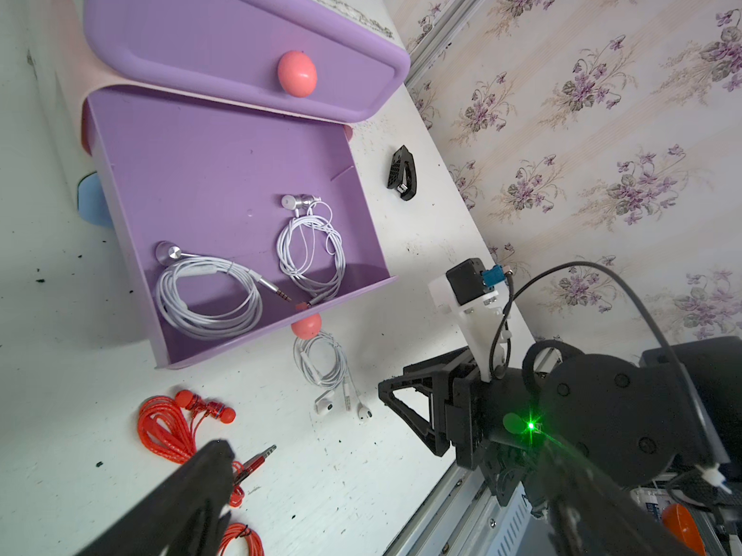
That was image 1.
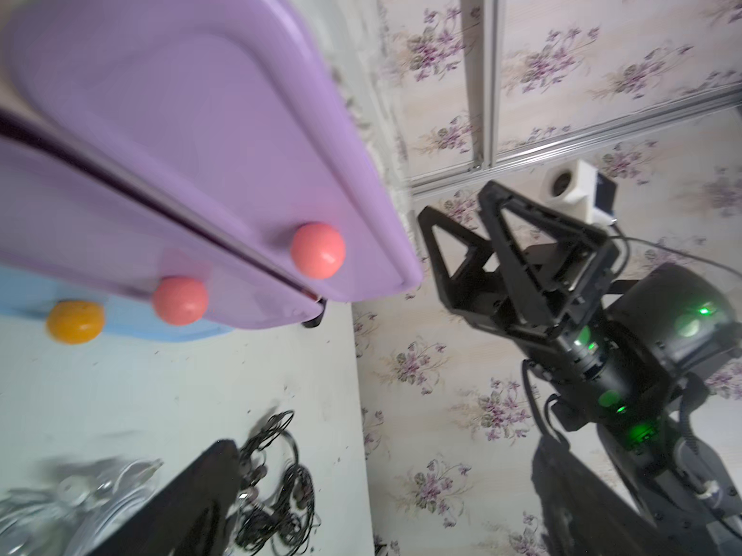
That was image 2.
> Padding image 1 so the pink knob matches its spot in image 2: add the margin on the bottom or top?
top
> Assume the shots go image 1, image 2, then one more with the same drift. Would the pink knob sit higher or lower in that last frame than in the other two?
lower
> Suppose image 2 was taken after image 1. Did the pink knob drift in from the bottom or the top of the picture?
the top
